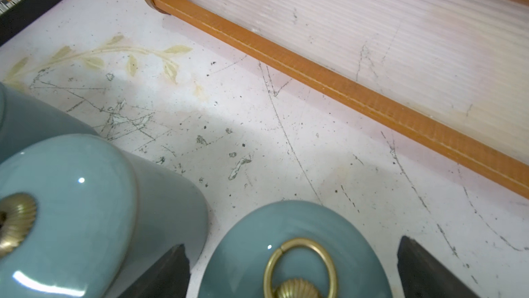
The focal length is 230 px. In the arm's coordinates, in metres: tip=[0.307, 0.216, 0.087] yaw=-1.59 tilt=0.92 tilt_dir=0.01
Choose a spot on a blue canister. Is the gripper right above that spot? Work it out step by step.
Blue canister: at (23, 126)
Spot straight below the gripper: (292, 255)
Offset right in the image ≈ -0.158 m
Offset up in the image ≈ 0.060 m
Image right, in the arm's axes = (cos(yaw), sin(yaw)) = (cos(-1.59), sin(-1.59)) = (-0.019, -1.000)
Image up, in the arm's axes = (-sin(yaw), cos(yaw)) = (1.000, -0.019)
Move = offset right * image right + offset up * image up = -0.158 * (-0.019, -1.000) + 0.060 * (1.000, -0.019) = (0.063, 0.157) m
Target = tip + move = (0.307, 0.216) + (0.063, 0.157) = (0.370, 0.373) m
Length of the move = sqrt(0.063^2 + 0.157^2) = 0.169 m
Lined up (within 0.02 m)? 0.169 >= 0.02, so no
